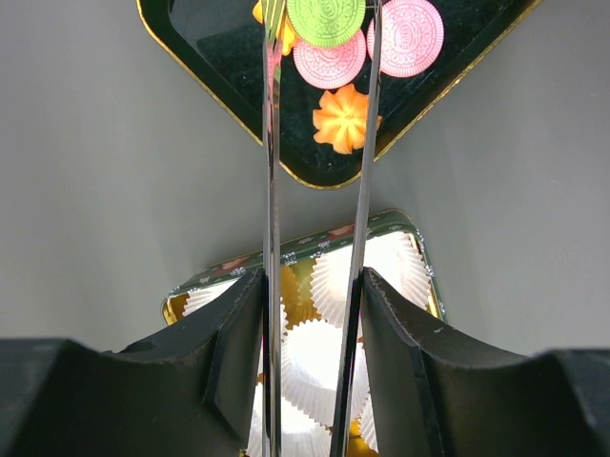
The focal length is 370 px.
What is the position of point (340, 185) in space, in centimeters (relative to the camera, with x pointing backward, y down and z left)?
(-23.2, -2.7, -1.9)

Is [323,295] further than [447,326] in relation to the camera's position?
Yes

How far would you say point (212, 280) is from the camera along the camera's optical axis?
237 millimetres

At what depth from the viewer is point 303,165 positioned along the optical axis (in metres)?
0.248

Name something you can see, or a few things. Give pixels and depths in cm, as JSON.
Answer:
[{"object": "green cookie", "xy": [328, 19], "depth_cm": 20.8}, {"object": "orange star cookie", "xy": [343, 116], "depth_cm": 23.0}]

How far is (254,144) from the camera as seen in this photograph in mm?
258

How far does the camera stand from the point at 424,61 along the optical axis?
22.1 centimetres

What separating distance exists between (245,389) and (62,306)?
0.282m

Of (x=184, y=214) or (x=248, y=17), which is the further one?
(x=184, y=214)

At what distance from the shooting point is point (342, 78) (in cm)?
22.9

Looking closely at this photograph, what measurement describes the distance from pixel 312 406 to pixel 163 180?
19.6 cm

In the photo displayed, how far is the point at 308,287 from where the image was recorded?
248 mm

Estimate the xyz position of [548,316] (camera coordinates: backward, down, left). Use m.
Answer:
(-0.258, 0.061, -0.167)

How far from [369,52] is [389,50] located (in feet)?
0.041

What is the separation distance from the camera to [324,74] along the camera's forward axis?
0.754 ft

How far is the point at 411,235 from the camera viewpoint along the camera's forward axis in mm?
206

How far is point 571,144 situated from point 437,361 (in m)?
0.235

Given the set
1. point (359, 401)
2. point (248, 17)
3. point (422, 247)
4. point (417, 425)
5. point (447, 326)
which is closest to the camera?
point (417, 425)
